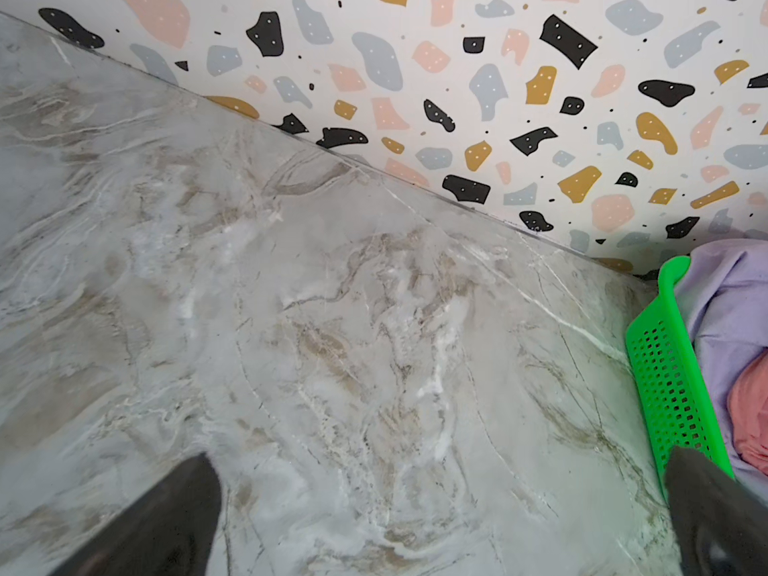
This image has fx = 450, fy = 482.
Q: quick check: the basket at [674, 401] left or right of the tool tip
Answer in a sentence.
A: It's right for the basket at [674, 401].
Q: Compute the distance along the gripper's forward axis from the finger tips to the basket at [674, 401]. A rough figure will do. Tell me briefly.
A: Roughly 244 mm ahead of the tips.
